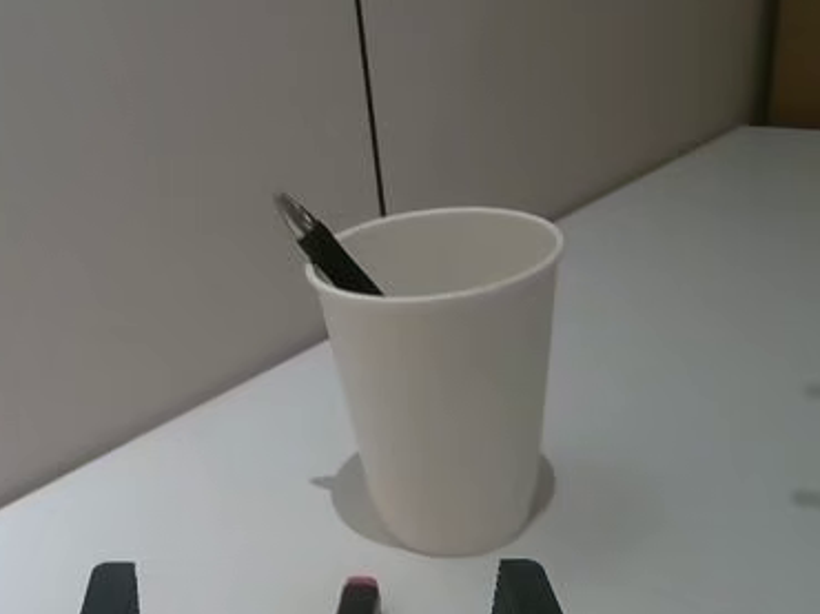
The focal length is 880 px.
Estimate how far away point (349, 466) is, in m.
0.403
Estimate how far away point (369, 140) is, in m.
0.508
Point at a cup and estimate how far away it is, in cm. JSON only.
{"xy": [444, 355], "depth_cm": 28.0}
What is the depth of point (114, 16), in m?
0.387
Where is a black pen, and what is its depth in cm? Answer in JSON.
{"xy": [315, 238], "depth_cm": 30.5}
